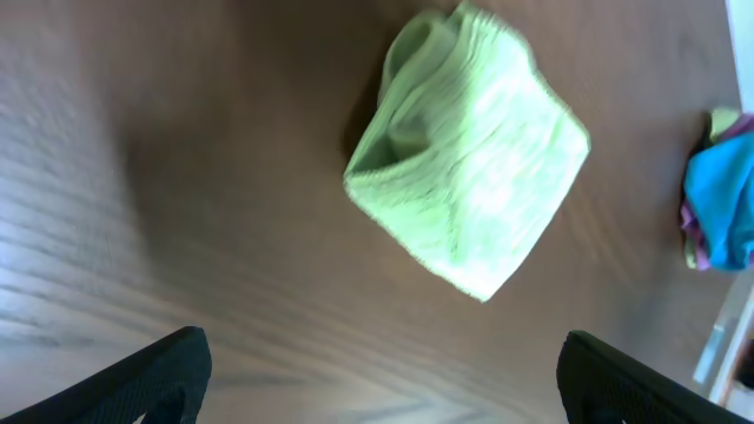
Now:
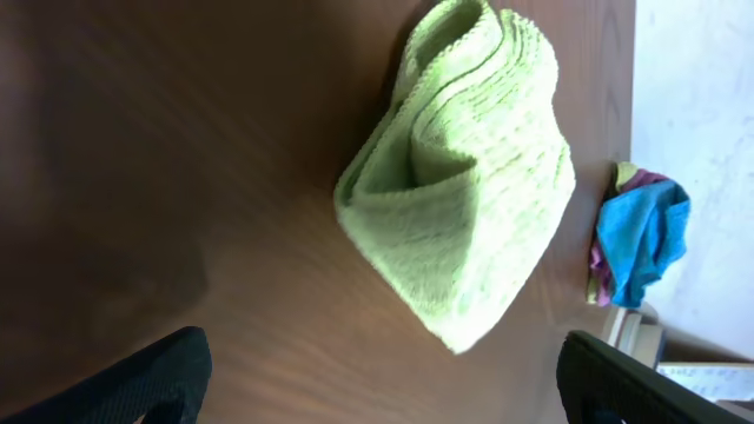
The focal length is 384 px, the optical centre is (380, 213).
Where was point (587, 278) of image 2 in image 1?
[681, 240]
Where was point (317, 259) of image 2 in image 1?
[339, 223]
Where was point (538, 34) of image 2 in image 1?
[499, 30]
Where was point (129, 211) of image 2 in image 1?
[208, 197]
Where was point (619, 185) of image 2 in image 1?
[714, 135]
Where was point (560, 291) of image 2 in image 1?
[635, 253]
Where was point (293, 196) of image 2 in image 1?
[313, 180]
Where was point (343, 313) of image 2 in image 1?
[367, 264]
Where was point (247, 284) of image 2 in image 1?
[288, 240]
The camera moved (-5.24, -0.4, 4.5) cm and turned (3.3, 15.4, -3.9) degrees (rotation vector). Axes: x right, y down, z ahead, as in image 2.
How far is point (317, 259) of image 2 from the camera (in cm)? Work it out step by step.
Match in image 1: (339, 223)
Lens distortion: small
With the camera's turn undone = (339, 223) rotated by (-3.3, -15.4, 3.9) degrees = (227, 240)
Disparity in x = 227 - 317 = -90 px
Pixels from centre = 227 - 380 = -153 px
Depth = (focal length · move right - pixels from centre · move ahead) / disparity = (384 · (-5.24) - (-153) · 4.5) / (-90) = (-2012.16 - (-688.5)) / (-90) = -1323.66 / (-90) = 14.7 cm
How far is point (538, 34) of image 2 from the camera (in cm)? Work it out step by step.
Match in image 1: (499, 30)
Lens distortion: small
With the camera's turn undone = (499, 30) rotated by (-3.3, -15.4, 3.9) degrees = (401, 69)
Disparity in x = 401 - 538 = -137 px
Pixels from centre = 401 - 380 = 21 px
Depth = (focal length · move right - pixels from centre · move ahead) / disparity = (384 · (-5.24) - 21 · 4.5) / (-137) = (-2012.16 - 94.5) / (-137) = -2106.66 / (-137) = 15.4 cm
